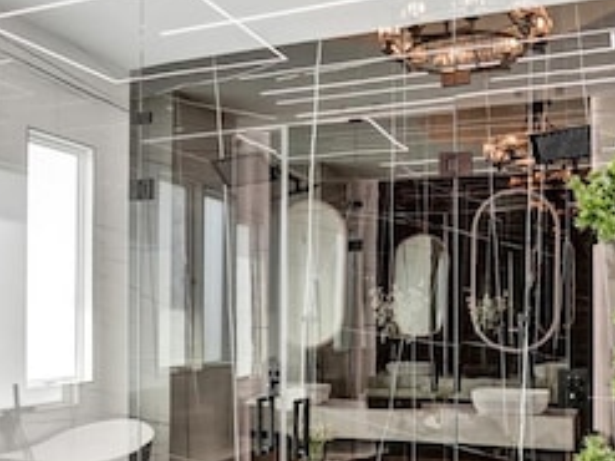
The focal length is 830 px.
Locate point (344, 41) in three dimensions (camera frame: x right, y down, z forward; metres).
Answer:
(0.15, -0.77, 3.51)

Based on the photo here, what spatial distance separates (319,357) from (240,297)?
44 cm

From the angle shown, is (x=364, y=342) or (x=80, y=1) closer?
(x=364, y=342)

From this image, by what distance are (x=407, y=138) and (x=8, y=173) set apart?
217 cm

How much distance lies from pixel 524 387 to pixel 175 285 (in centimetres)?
158

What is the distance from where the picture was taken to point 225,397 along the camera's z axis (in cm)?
363

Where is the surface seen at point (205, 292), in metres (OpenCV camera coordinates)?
(-0.46, 0.28, 3.68)

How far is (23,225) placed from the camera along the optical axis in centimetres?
422

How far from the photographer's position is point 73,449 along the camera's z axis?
3.99 m

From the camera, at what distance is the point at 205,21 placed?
12.6 feet

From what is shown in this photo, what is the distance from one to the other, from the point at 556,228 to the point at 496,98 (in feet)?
1.77

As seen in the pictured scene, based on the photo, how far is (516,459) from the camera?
3137 mm

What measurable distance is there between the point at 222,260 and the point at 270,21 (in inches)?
41.4

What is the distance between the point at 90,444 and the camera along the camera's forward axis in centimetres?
394

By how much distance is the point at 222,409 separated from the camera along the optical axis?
3.63 meters

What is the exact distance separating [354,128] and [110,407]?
1.74 meters

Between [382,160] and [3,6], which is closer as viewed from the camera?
[382,160]

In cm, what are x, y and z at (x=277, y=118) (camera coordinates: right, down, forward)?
(-13, -47, 358)

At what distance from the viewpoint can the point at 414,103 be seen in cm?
335

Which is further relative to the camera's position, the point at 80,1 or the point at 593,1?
the point at 80,1

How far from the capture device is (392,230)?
3.35 metres
